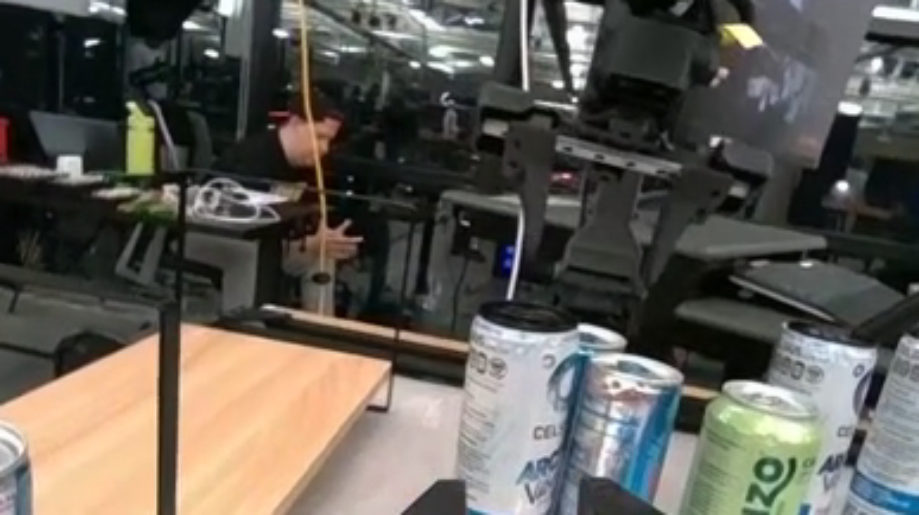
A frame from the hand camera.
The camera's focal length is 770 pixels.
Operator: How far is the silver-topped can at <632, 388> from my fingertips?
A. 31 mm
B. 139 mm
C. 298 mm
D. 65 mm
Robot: C.
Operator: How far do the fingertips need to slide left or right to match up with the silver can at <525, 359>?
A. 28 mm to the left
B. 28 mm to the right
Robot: B.
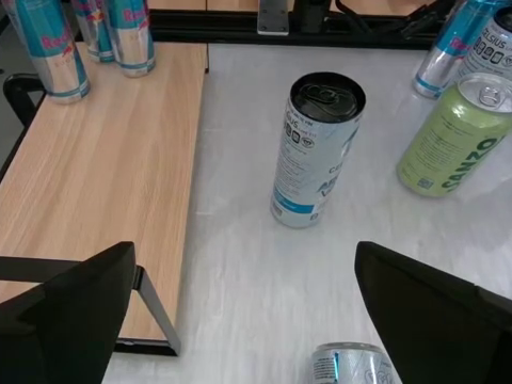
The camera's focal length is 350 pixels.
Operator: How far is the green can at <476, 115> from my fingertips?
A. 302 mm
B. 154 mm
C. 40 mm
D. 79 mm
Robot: A.
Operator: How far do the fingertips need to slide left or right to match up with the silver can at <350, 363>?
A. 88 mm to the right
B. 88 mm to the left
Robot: A.
